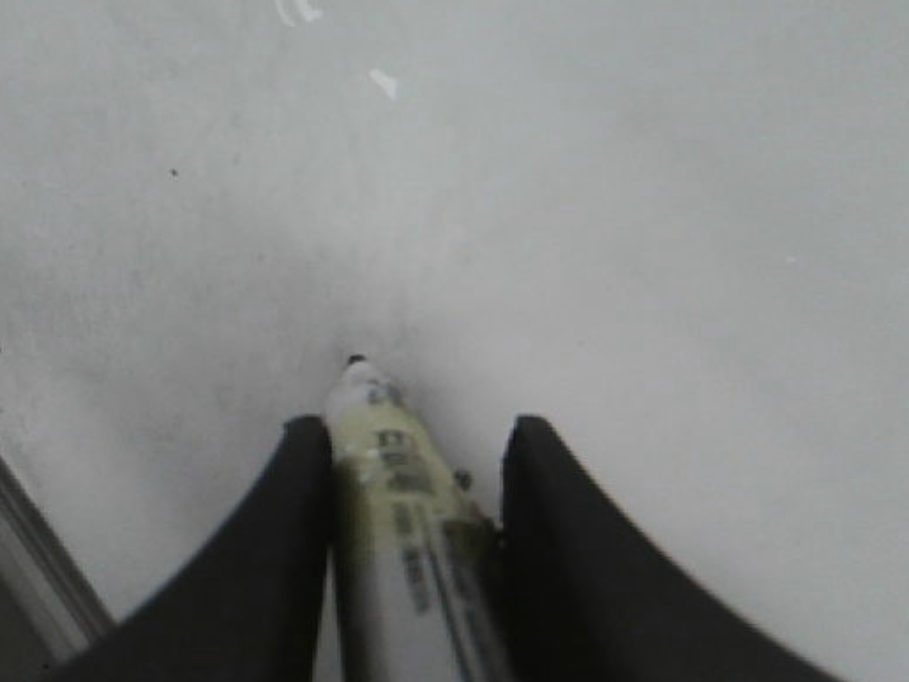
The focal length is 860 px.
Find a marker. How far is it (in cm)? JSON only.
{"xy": [415, 545], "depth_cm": 8.9}
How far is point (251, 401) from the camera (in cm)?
20.6
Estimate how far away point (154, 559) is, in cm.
21.7
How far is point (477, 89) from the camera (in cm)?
18.5
